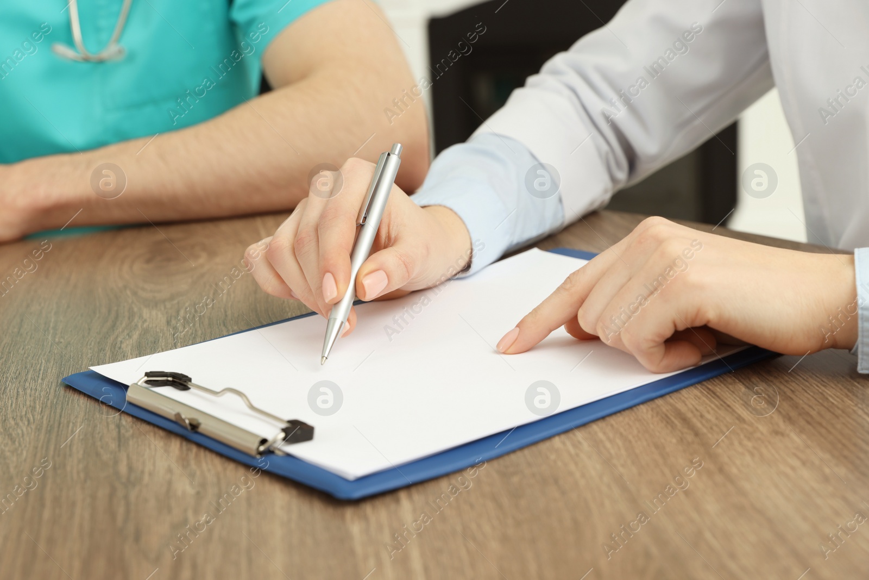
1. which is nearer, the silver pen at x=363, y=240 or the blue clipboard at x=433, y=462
blue clipboard
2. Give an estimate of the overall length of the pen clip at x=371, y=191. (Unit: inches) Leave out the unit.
1.7
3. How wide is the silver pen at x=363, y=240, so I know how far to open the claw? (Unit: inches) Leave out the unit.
0.4
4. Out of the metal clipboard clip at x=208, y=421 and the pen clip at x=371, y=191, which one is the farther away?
pen clip
